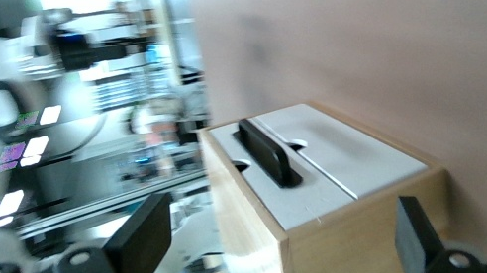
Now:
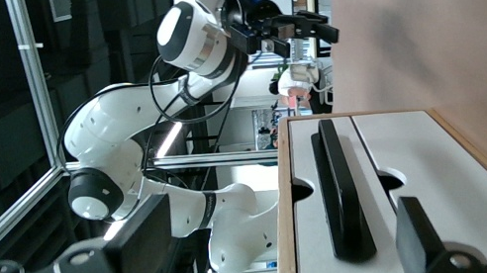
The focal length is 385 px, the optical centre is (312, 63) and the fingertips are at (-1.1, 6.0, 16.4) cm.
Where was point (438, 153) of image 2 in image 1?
[321, 125]
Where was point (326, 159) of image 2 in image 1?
[253, 142]
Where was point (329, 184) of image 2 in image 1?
[262, 155]
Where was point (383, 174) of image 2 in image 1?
[290, 144]
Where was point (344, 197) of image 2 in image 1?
[279, 155]
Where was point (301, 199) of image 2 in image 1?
[244, 170]
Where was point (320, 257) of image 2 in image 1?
[271, 191]
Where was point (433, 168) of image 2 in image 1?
[320, 134]
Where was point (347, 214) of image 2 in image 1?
[283, 163]
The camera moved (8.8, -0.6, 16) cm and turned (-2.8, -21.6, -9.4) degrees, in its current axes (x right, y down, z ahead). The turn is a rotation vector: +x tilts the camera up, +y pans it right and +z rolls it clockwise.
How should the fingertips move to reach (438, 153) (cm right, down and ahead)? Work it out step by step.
In image 1: (321, 125)
Lens distortion: small
Without the rotation = (321, 125) rotated by (2.8, 21.6, 9.4) degrees = (464, 123)
Parallax in y = 123 - 153 = -30 px
Pixels from centre = 123 - 63 = 60 px
Depth = (focal length * move down - pixels from centre * move ahead) / parallax = (385 * (-0.6) - 60 * 16) / (-30) = (-231 - 960) / (-30) = -1191 / (-30) = 39.7 cm
Right of the camera: about 13.2 cm
Down from the camera: about 9.4 cm
Offset = (right, down, depth) - fingertips = (13.2, 9.4, 39.7) - (-1.1, 6.0, 16.4) = (14.3, 3.4, 23.3) cm
Between the fingers? no
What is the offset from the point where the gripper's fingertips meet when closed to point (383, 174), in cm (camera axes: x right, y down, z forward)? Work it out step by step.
In image 1: (290, 144)
Lens distortion: small
Without the rotation = (290, 144) rotated by (2.8, 21.6, 9.4) degrees = (426, 135)
Parallax in x = 426 - 383 = 43 px
Pixels from centre = 426 - 312 = 114 px
Depth = (focal length * move right - pixels from centre * move ahead) / parallax = (385 * 8.8 - 114 * 16) / 43 = (3388 - 1824) / 43 = 1564 / 43 = 36.4 cm
Right of the camera = (x - centre x) * depth / focal length = (383 - 312) * 36.4 / 385 = 6.7 cm
Down from the camera = (y - centre y) * depth / focal length = (174 - 63) * 36.4 / 385 = 10.5 cm
Offset = (right, down, depth) - fingertips = (6.7, 10.5, 36.4) - (-1.1, 6.0, 16.4) = (7.8, 4.5, 20.0) cm
Between the fingers? no
